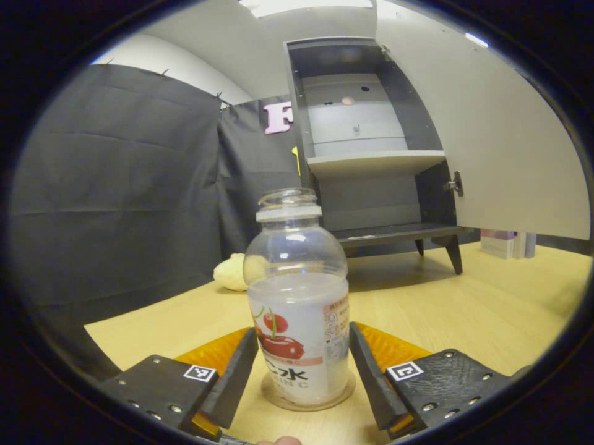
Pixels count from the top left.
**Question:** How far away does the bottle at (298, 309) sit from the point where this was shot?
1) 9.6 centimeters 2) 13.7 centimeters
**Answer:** 1)

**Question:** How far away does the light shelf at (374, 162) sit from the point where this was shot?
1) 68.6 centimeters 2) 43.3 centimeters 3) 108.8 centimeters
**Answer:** 2)

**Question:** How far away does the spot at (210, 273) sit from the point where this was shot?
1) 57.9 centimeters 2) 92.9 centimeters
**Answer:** 2)

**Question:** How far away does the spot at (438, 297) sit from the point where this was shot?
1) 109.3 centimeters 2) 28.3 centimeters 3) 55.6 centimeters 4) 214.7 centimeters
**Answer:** 2)

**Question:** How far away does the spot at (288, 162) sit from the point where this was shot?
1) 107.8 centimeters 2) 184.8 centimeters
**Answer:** 1)

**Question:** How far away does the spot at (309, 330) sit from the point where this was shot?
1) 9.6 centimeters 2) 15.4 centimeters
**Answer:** 1)

